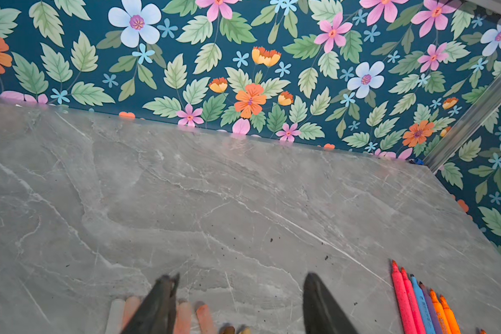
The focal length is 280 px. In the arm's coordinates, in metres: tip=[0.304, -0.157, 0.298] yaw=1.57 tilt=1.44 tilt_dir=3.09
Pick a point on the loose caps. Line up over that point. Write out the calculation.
Loose caps: pixel (182, 322)
Spot straight below the gripper: below the picture
Offset right in the picture ≈ 0.021 m
Offset up in the picture ≈ 0.106 m
Picture right, in the arm's axes = (cos(yaw), sin(yaw)) = (cos(1.57), sin(1.57)) = (0.001, 1.000)
Picture up, in the arm's axes = (-sin(yaw), cos(yaw)) = (-1.000, 0.001)
Move = offset right × picture right + offset up × picture up = 0.021 × (0.001, 1.000) + 0.106 × (-1.000, 0.001) = (-0.106, 0.021) m
Target = tip + move = (0.304, -0.157) + (-0.106, 0.021) = (0.198, -0.136) m
Distance to move = √((-0.106)² + 0.021²) = 0.108 m
Lined up already (within 0.02 m)? 0.108 ≥ 0.02, so no
